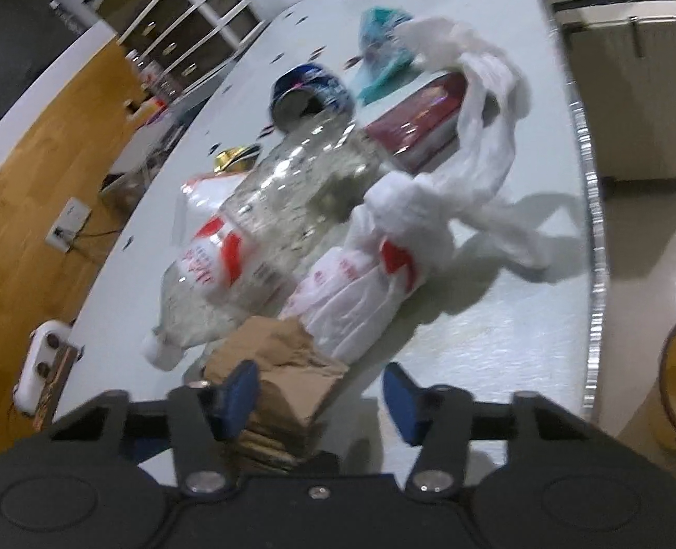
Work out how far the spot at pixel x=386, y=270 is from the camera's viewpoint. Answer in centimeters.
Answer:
19.3 cm.
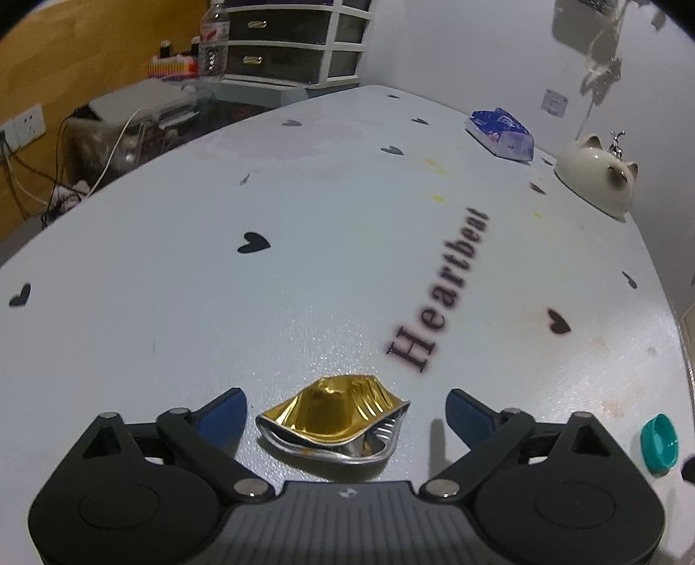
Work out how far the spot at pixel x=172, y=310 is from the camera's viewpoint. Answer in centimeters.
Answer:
18.4 cm.
